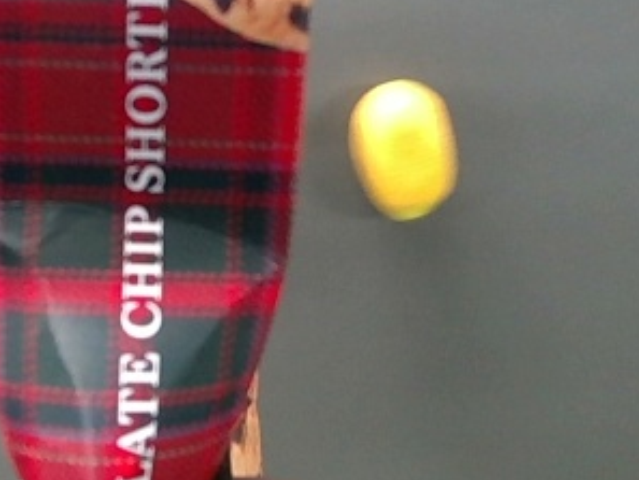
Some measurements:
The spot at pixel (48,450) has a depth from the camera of 8.5 cm.
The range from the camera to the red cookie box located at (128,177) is 8.2 cm.
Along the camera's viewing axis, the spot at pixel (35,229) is 8.2 cm out.
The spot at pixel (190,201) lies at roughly 8.4 cm from the camera.
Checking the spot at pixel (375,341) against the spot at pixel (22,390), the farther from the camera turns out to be the spot at pixel (375,341).
